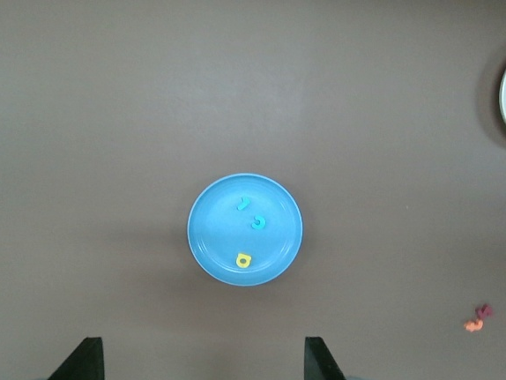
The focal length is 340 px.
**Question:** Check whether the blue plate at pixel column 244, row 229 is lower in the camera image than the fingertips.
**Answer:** No.

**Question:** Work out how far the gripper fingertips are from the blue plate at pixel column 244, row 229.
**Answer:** 45 cm.

